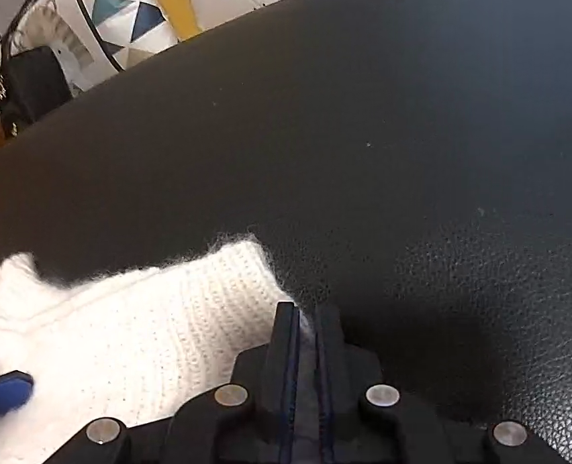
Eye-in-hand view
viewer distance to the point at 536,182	11.3 centimetres
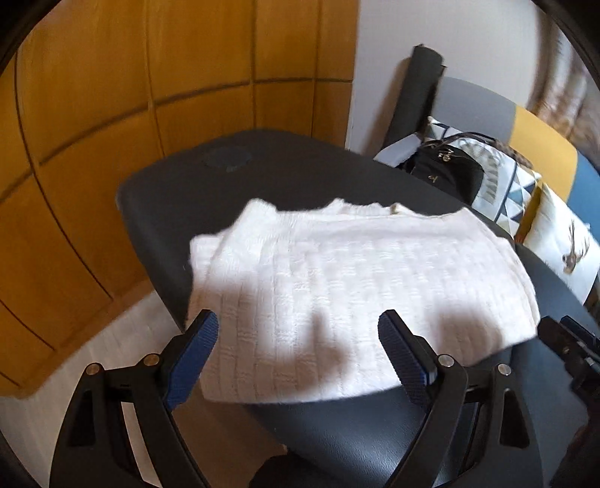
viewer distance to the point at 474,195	55.6 centimetres
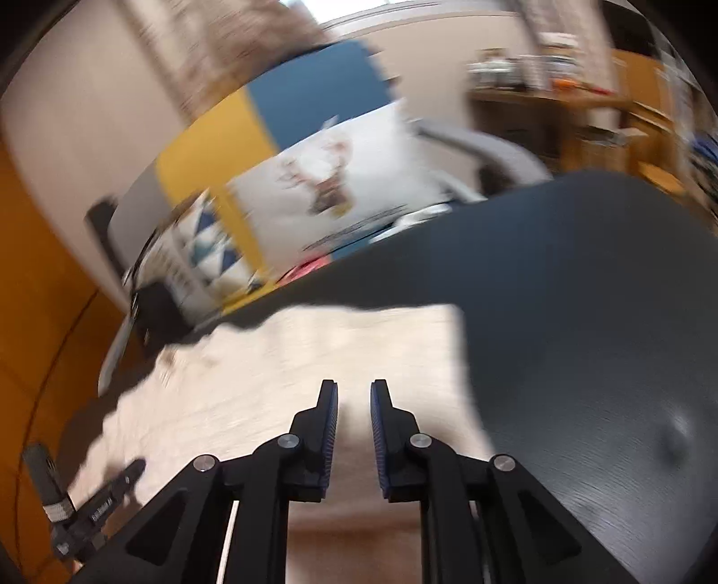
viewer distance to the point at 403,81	74.6 centimetres
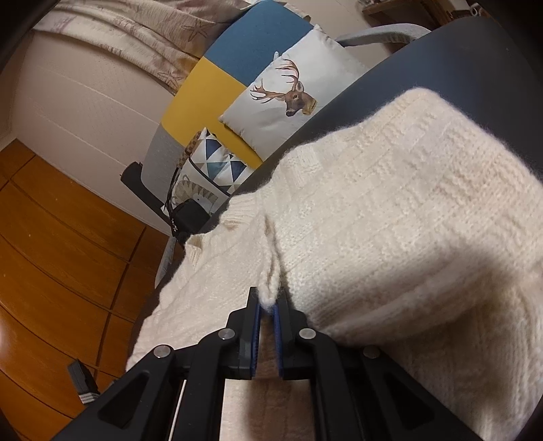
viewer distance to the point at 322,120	22.6 centimetres
